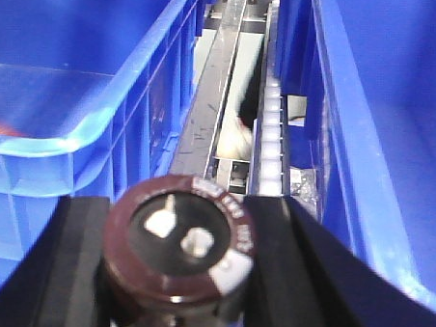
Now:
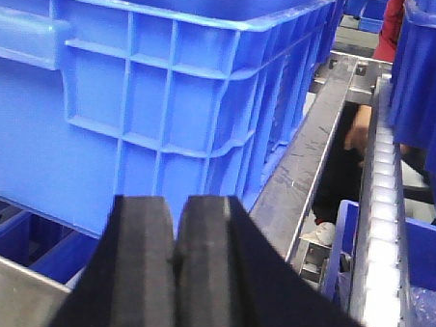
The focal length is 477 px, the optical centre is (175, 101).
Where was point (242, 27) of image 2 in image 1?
[73, 148]
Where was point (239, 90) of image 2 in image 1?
[92, 181]
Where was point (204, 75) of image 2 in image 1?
[46, 195]
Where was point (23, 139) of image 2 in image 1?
out of view
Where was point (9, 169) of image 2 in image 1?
out of view
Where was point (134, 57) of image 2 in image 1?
out of view
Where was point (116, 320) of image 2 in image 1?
on the gripper
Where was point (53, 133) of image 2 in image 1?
out of view
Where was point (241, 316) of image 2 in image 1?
on the gripper
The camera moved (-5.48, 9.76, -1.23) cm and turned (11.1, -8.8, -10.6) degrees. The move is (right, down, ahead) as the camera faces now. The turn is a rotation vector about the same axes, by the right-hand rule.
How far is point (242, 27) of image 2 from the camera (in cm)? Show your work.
Match in image 1: (73, 148)
Lens distortion: small
Corrected for the turn = (73, 148) rotated by (-11.1, 8.8, 10.6) degrees = (130, 228)
Shift in y = 228 - 27 = 201 px
Pixels from centre = 228 - 101 = 127 px
Depth = (focal length * move down - pixels from centre * move ahead) / shift = (477 * 9.76 - 127 * (-1.23)) / 201 = (4655.52 - (-156.21)) / 201 = 4811.73 / 201 = 23.9 cm
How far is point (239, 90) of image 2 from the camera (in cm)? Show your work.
Match in image 1: (92, 181)
Lens distortion: small
Corrected for the turn = (92, 181) rotated by (-11.1, 8.8, 10.6) degrees = (141, 267)
Shift in y = 267 - 90 = 177 px
Pixels from centre = 267 - 101 = 166 px
Depth = (focal length * move down - pixels from centre * move ahead) / shift = (477 * 9.76 - 166 * (-1.23)) / 177 = (4655.52 - (-204.18)) / 177 = 4859.7 / 177 = 27.5 cm
